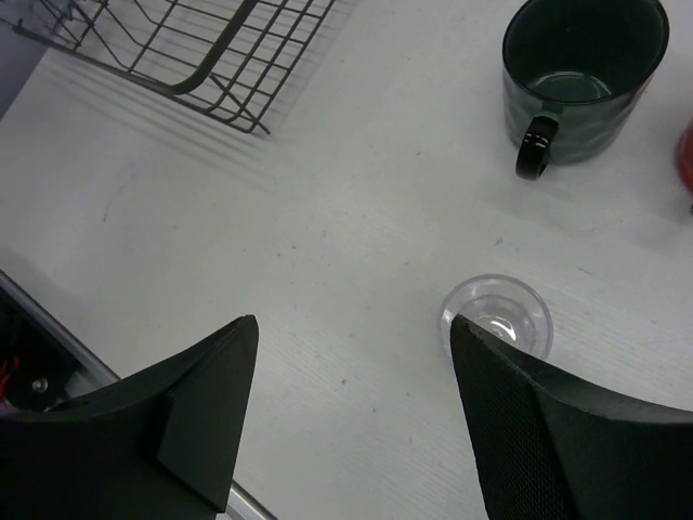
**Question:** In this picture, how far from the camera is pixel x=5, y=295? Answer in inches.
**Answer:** Close to 18.0 inches.

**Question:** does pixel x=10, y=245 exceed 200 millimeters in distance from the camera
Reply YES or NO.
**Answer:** YES

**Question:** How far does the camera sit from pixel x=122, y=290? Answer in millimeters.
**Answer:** The depth is 420 millimeters.

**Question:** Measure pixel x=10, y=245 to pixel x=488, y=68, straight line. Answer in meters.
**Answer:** Approximately 0.548 meters.

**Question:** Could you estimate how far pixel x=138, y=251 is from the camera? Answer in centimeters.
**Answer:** Estimated at 42.7 centimeters.

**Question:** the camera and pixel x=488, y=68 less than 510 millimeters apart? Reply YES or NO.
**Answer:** YES

